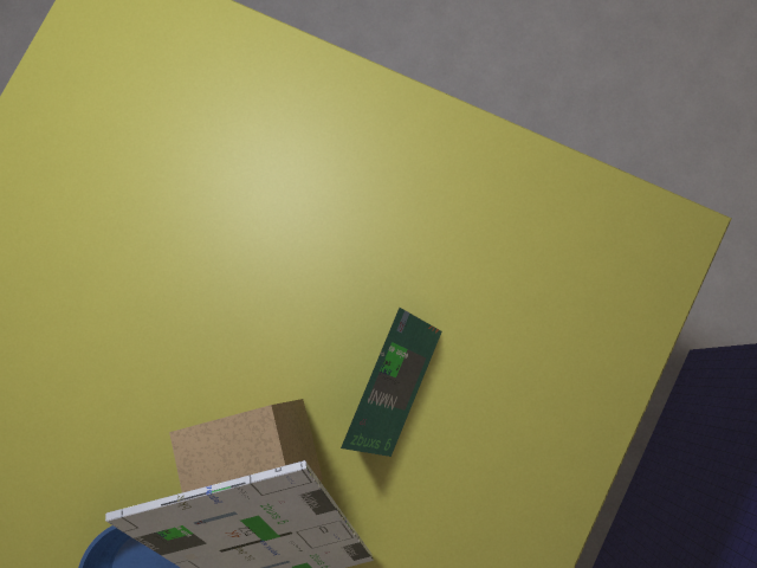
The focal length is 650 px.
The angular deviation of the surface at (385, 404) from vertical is 28°.
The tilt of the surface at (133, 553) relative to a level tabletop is 0°.
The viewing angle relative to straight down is 9°.
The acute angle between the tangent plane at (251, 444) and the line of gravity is 90°.
